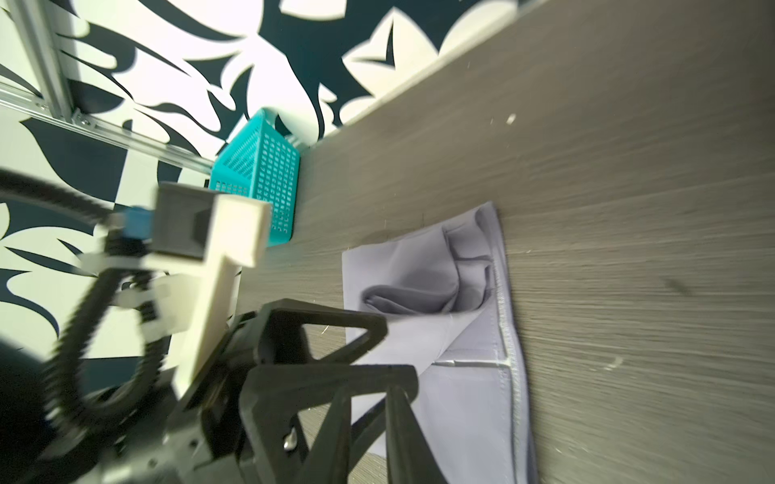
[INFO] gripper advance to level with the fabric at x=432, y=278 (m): 0.189
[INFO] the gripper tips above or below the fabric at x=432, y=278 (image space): below
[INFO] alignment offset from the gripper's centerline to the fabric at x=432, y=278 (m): right by 0.069, down by 0.079
